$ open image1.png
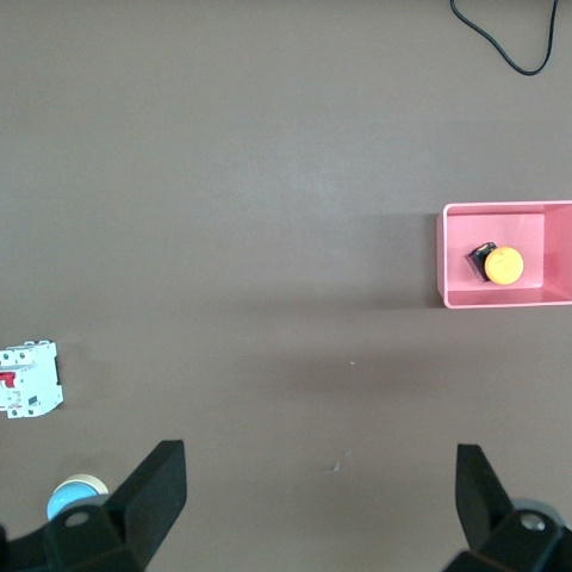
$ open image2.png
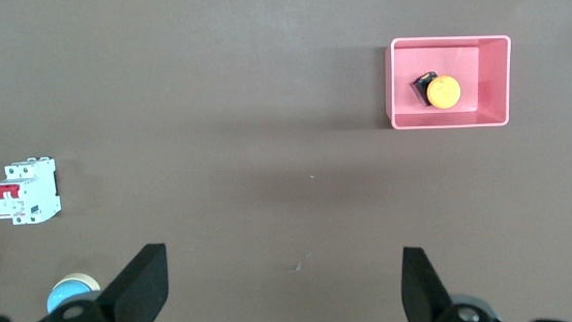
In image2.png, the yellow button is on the right.
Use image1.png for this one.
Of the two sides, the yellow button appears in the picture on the right.
